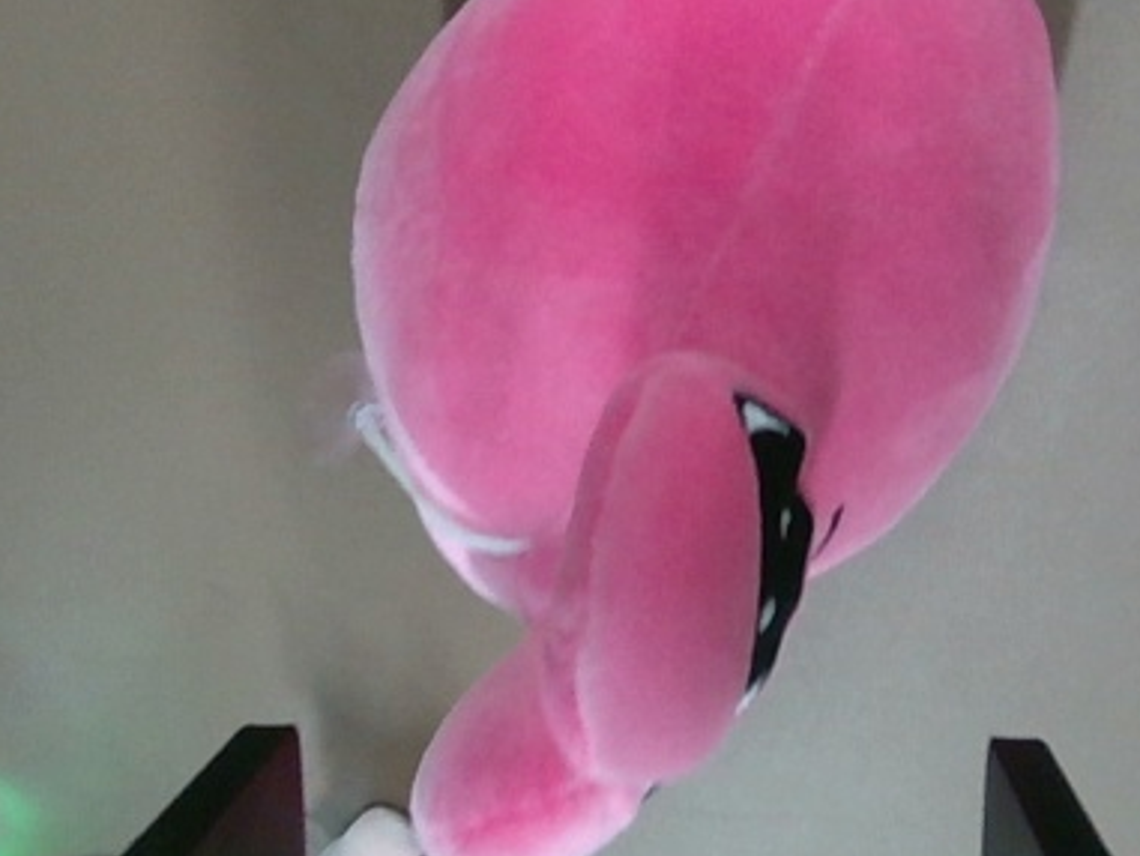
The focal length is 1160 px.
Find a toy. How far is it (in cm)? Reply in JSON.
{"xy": [710, 267], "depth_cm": 19.0}
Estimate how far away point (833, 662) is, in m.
0.415
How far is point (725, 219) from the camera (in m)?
0.190
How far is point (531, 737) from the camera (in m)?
0.194
